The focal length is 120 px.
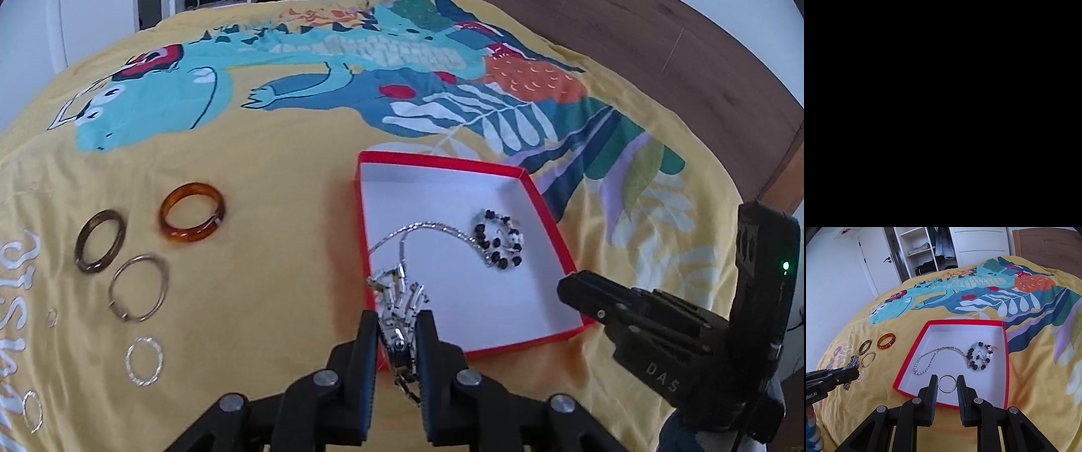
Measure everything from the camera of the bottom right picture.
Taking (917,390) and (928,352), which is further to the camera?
(928,352)

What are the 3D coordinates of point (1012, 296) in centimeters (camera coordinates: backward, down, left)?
(-39.5, -18.2, -27.6)

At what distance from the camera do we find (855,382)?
0.902 ft

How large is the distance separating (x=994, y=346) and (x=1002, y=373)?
0.074m

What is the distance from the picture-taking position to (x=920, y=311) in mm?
472

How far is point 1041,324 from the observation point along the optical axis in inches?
9.36

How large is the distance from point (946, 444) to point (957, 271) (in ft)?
3.836

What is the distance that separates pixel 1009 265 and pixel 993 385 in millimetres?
849

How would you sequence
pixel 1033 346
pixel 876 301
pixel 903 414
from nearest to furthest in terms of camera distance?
pixel 903 414 < pixel 1033 346 < pixel 876 301

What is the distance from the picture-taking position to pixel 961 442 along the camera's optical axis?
0.116 meters

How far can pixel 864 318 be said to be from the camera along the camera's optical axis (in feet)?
2.219

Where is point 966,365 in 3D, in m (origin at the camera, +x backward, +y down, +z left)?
(-0.239, 0.054, -0.047)

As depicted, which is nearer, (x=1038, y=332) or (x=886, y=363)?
(x=1038, y=332)

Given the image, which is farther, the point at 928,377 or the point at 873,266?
the point at 873,266

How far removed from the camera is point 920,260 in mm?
1570

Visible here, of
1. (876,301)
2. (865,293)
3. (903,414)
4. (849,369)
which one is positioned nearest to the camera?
(903,414)

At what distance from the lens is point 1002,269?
658 millimetres

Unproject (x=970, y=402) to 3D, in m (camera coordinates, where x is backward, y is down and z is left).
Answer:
(-0.076, 0.046, -0.020)

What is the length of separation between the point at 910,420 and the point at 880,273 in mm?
2394

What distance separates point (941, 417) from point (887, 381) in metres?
0.162

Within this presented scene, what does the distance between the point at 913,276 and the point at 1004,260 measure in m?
1.230

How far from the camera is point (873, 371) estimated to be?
29.2cm

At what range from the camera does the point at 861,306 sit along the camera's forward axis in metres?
1.787
